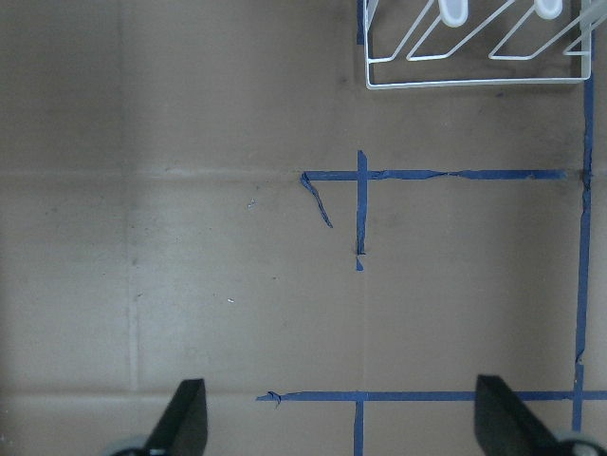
* **sensor-to-point <482, 284> distance:** 47 centimetres
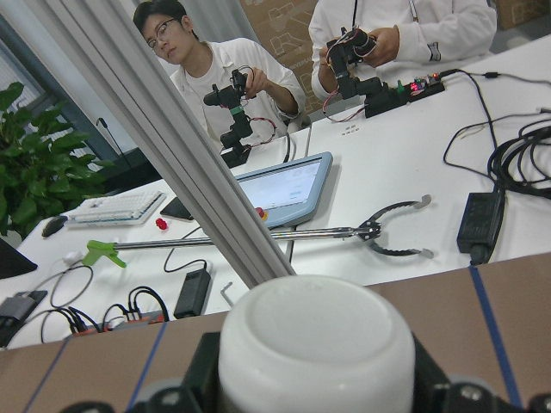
* **sensor-to-point <498, 391> distance:** 36 centimetres
